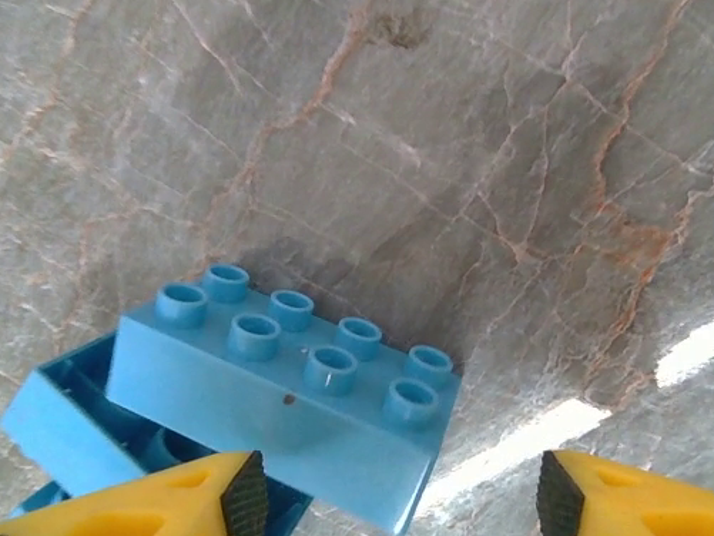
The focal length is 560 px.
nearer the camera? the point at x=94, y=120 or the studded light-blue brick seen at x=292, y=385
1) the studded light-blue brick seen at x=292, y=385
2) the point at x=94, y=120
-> 1) the studded light-blue brick seen at x=292, y=385
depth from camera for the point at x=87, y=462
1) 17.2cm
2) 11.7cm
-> 2) 11.7cm
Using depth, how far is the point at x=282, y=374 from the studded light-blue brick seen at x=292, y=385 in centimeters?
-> 0.3cm
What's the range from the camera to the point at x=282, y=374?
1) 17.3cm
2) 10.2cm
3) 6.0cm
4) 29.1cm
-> 2) 10.2cm
